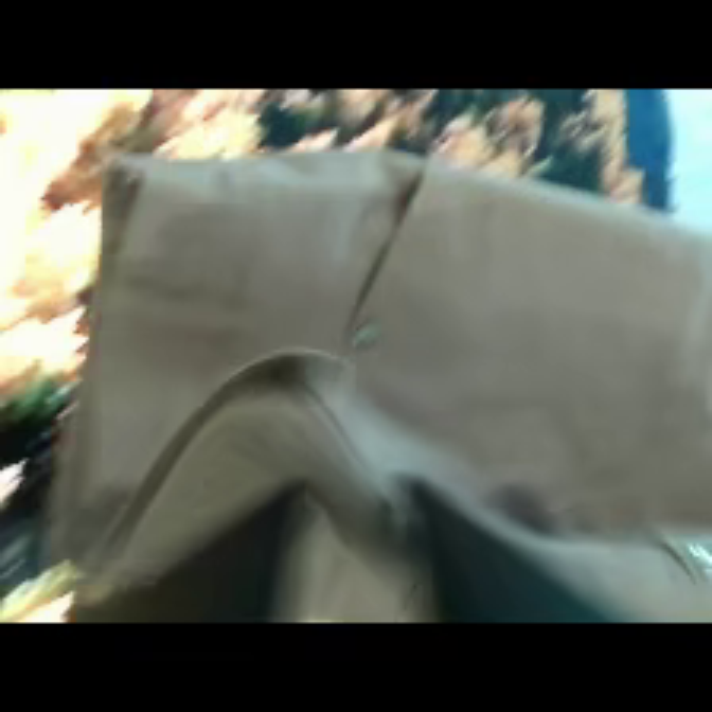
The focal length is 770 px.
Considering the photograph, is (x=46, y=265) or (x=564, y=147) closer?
(x=46, y=265)

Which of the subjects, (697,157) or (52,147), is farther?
(697,157)

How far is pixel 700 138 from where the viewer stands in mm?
447

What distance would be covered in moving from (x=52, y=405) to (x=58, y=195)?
74 mm

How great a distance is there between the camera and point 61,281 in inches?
10.60

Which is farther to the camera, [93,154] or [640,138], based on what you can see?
[640,138]

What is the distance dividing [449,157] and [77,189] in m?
0.170

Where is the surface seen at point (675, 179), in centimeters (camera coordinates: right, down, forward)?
(19.6, -10.8, 43.6)

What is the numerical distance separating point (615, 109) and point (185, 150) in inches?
9.70

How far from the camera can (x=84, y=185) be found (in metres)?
0.274

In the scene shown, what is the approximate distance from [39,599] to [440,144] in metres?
0.253

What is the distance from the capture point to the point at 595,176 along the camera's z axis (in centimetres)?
40.3

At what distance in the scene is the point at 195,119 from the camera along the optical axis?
11.61 inches

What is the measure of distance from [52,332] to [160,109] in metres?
0.094

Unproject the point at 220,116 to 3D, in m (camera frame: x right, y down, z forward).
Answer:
(-0.044, -0.100, 0.300)

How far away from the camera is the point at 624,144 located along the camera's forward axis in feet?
1.361

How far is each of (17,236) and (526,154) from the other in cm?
24.3

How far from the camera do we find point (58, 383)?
0.876 feet

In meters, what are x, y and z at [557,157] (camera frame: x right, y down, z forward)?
(0.115, -0.108, 0.390)

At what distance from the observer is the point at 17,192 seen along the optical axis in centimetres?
26.4

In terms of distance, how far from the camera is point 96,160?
0.907ft
